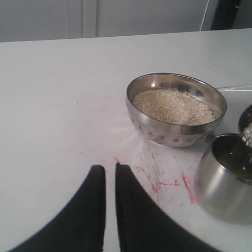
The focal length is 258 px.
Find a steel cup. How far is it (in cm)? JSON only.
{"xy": [230, 181], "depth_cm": 28.7}
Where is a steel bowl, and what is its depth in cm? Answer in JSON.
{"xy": [175, 126], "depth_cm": 36.6}
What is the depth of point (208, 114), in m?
0.43
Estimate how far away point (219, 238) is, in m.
0.30
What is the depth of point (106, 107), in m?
0.50
